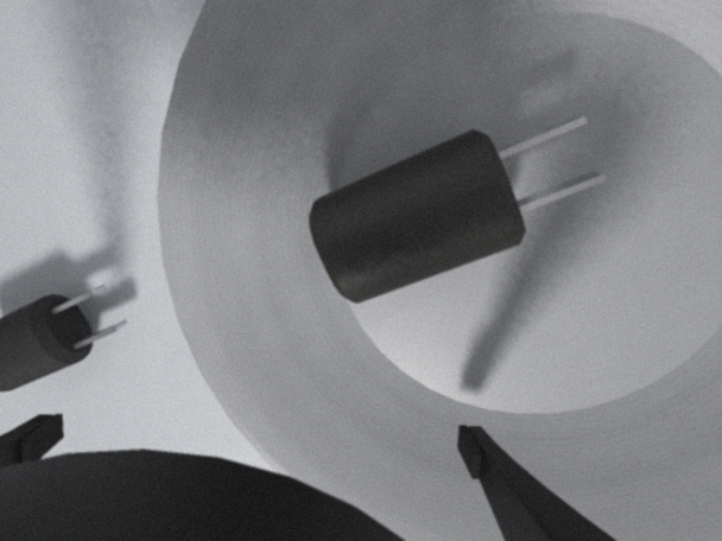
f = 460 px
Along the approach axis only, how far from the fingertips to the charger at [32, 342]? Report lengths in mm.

approx. 16 mm

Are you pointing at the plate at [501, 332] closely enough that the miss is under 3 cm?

no

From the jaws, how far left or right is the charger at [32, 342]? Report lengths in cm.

left 7.1 cm

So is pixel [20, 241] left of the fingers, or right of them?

left

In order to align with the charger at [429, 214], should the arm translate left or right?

right

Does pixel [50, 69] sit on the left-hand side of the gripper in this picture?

yes

